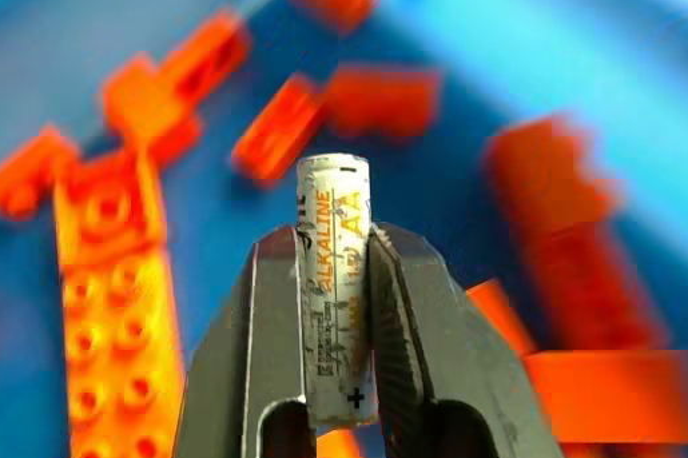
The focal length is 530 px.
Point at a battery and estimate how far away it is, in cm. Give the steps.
Location: (335, 220)
Edge pixels: (332, 154), (339, 426)
Apparent size = √((339 - 332)² + (426 - 154)²) = 272 px
Actual size ≈ 4.6 cm
Depth = focal length · actual size / apparent size = 530 · 4.6 / 272 = 9.0 cm
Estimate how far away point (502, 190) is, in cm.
14.3
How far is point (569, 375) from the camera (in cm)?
11.4
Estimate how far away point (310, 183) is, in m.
0.094
